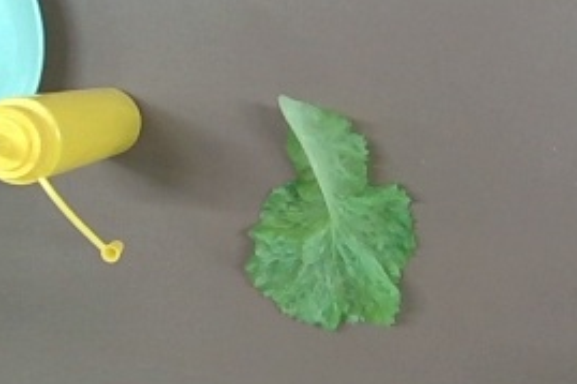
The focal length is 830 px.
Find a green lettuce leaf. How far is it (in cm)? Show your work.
Pixel: (331, 232)
Edges: (314, 323), (355, 134)
Span in the image = √((355 - 314)² + (323 - 134)²) = 193 px
Actual span ≈ 13.9 cm
Depth = focal length · actual span / span in the image = 830 · 13.9 / 193 = 59.8 cm
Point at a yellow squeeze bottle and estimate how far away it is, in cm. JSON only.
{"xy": [31, 140], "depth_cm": 43.1}
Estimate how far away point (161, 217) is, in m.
0.59
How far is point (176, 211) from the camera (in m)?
0.59
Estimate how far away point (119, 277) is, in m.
0.60
